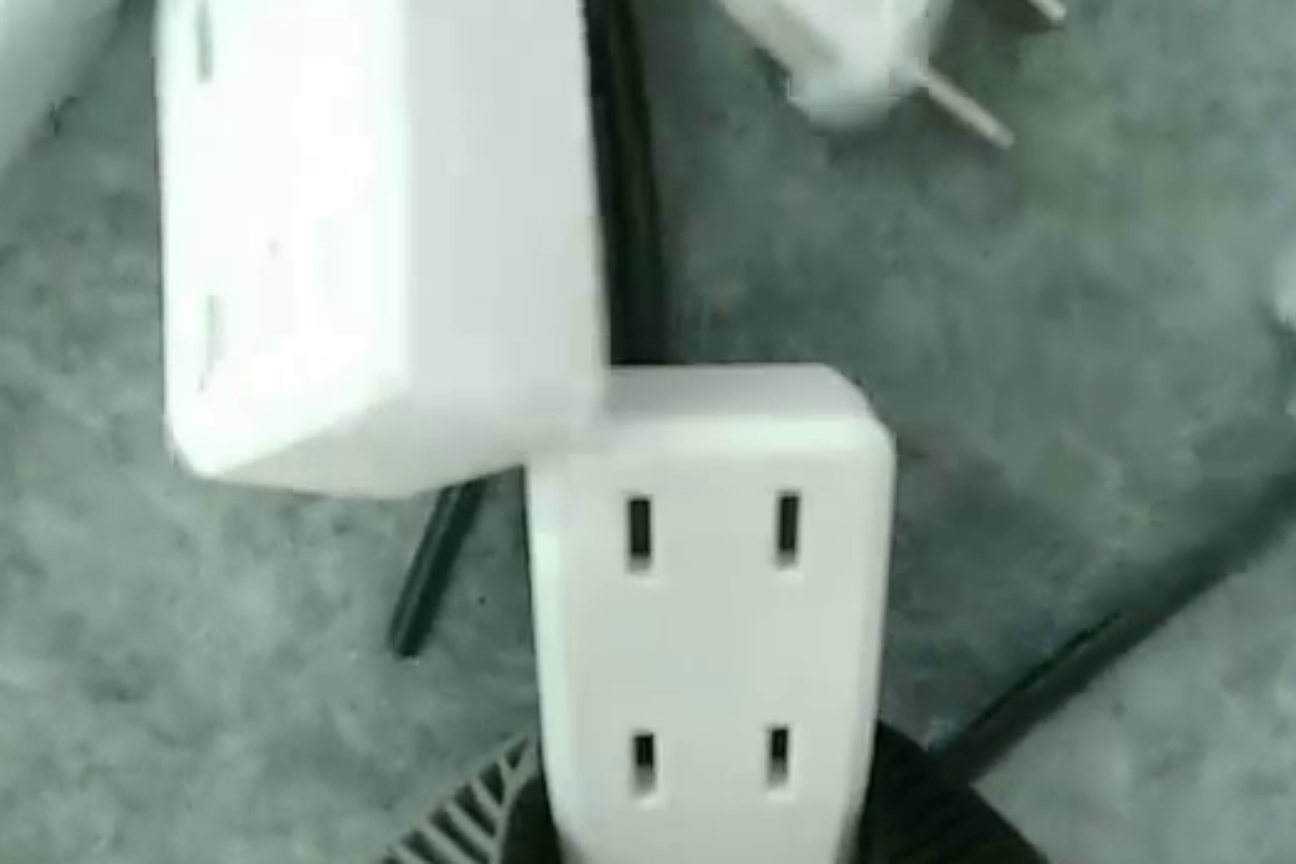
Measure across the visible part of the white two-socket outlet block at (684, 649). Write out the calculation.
True size: about 3.0 cm
Edge pixels: (537, 649), (880, 649)
Size in the image = 880 - 537 = 343 px
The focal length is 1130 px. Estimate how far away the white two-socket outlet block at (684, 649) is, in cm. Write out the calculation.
Distance = focal length * true size / size in the image = 1130 * 3.0 / 343 = 9.9 cm
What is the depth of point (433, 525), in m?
0.113
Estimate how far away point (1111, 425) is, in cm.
11.9
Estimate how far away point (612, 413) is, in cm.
9.1
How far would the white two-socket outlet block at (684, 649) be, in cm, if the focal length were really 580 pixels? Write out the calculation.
Distance = focal length * true size / size in the image = 580 * 3.0 / 343 = 5.1 cm
